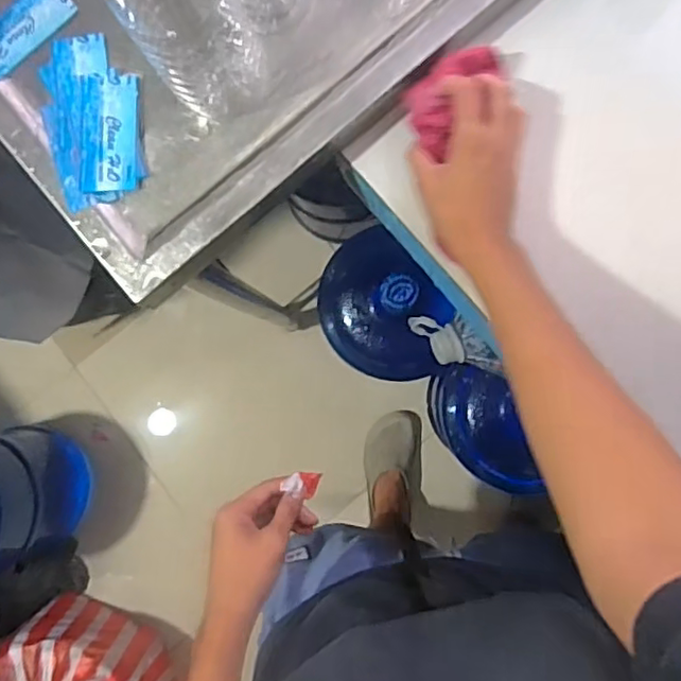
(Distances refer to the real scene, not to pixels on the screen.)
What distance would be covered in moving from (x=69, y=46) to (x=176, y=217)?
0.183 m

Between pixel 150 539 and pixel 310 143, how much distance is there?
115.7cm

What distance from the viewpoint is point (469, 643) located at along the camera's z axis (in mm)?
399

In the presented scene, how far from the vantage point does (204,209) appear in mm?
521

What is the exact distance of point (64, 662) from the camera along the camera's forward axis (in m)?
1.200

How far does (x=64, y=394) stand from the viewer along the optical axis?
55.48 inches

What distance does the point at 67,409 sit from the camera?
1.422 metres

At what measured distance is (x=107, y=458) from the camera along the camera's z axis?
1.429 meters

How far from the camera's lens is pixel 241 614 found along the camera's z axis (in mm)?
529

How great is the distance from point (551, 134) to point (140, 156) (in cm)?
34.5

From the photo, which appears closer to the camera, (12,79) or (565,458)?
(565,458)

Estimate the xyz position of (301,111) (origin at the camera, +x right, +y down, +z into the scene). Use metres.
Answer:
(-0.032, -0.194, 0.520)

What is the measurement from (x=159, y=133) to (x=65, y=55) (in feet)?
0.367

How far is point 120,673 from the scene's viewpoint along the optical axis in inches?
47.66

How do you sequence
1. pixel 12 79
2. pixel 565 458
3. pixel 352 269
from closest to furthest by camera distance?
pixel 565 458
pixel 12 79
pixel 352 269

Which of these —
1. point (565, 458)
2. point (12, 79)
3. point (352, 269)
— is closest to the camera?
point (565, 458)

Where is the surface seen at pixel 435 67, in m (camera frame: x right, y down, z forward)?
(0.079, -0.232, 0.518)

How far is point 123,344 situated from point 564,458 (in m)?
1.201

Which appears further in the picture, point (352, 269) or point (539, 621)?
point (352, 269)

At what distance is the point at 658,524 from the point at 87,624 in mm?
1286

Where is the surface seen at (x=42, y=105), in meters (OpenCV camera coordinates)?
(-0.253, -0.203, 0.535)

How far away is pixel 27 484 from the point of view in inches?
45.75
